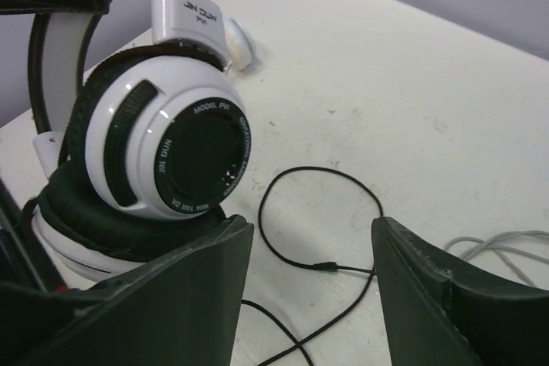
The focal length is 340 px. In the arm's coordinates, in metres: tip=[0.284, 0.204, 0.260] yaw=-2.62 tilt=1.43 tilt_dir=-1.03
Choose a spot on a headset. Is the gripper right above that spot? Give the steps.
Headset: at (143, 140)
Where the gripper would land: (342, 318)
Error right in the image ≈ -0.076 m
Error up in the image ≈ 0.034 m
Image right, in the arm's axes = (cos(yaw), sin(yaw)) = (cos(-2.62), sin(-2.62)) = (-0.867, -0.498)
Image up, in the arm's axes = (-sin(yaw), cos(yaw)) = (0.498, -0.867)
Move = error right * image right + error up * image up = -0.076 * (-0.867, -0.498) + 0.034 * (0.498, -0.867) = (0.083, 0.008) m
Target = tip + move = (0.284, 0.204) + (0.083, 0.008) = (0.367, 0.212) m
Distance to move = sqrt(0.083^2 + 0.008^2) = 0.083 m
Lined up (within 0.02 m)? 0.083 >= 0.02, so no
